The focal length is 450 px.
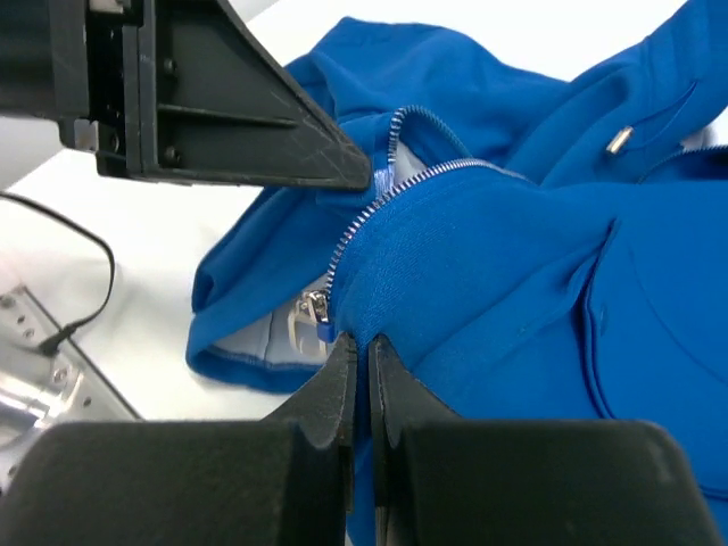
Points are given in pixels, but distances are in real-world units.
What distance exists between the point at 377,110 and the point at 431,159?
15.0 centimetres

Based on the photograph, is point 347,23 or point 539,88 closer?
point 539,88

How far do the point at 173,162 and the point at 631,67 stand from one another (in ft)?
1.159

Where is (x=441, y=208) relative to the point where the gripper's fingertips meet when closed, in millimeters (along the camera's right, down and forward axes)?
(28, -48, 13)

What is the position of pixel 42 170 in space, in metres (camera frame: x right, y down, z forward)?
(-0.382, -0.124, 0.517)

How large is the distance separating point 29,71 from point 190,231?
0.275m

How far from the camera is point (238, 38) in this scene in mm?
161

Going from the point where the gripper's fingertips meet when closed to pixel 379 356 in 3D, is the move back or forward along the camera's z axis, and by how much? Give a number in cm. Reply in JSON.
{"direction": "back", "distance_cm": 2.9}

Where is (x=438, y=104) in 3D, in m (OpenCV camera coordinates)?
(0.062, -0.155, 0.401)

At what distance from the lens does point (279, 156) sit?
0.175 metres

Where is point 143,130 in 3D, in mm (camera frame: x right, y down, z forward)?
(-77, -50, 152)

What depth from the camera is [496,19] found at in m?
0.546

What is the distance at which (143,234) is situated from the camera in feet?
1.404

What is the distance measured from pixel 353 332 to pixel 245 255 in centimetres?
12.4

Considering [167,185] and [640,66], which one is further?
[167,185]

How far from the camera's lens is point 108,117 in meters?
0.151

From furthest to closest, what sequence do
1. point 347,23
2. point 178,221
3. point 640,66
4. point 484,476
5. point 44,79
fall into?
point 347,23 > point 178,221 > point 640,66 > point 44,79 > point 484,476

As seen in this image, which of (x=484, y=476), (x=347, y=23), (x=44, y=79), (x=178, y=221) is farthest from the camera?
(x=347, y=23)

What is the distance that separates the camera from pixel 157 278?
39.3cm

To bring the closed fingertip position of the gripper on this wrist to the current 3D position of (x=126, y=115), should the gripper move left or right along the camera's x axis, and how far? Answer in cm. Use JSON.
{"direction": "left", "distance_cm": 8.0}

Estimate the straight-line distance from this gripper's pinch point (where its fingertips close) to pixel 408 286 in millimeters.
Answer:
25

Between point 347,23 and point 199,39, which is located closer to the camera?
point 199,39

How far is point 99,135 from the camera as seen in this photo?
14.4 centimetres

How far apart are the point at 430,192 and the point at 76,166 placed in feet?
1.668

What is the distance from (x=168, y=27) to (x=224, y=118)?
0.111 feet

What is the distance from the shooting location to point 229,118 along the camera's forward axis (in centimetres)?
16.7

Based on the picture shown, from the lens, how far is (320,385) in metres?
0.099
